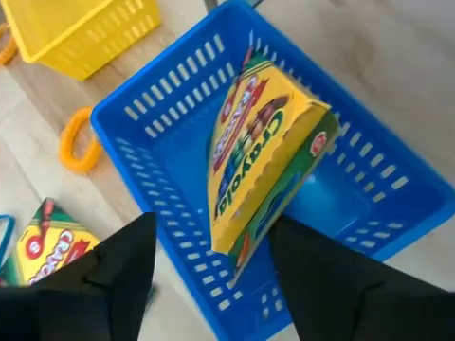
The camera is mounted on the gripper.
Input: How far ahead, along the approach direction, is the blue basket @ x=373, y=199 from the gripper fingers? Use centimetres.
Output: Approx. 5.9 centimetres
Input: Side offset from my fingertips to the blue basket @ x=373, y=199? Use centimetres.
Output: Right 9.6 centimetres
